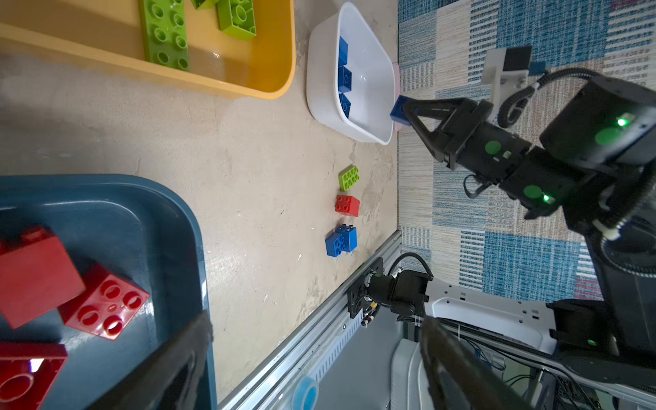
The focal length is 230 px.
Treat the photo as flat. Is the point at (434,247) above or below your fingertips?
above

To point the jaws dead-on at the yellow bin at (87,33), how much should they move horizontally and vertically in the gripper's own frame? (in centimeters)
16 cm left / 11 cm up

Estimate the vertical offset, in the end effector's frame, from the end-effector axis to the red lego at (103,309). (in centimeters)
4 cm down

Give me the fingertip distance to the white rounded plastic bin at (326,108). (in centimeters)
30 cm

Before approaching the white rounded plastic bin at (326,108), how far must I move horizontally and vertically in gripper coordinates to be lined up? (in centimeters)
1 cm right / 5 cm up

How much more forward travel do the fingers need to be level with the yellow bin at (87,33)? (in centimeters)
13 cm

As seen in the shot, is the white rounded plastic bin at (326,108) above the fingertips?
yes

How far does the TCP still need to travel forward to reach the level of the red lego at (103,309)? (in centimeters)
4 cm

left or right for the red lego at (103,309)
left

